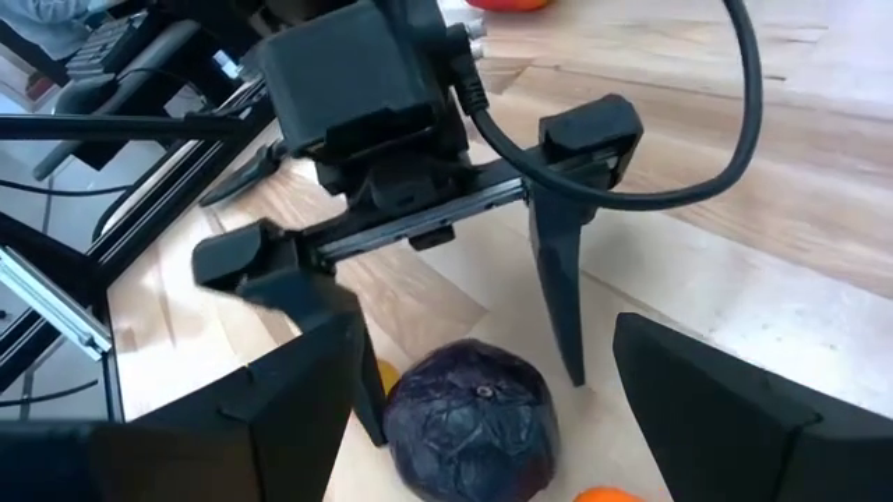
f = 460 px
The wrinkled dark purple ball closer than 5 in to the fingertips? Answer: Yes
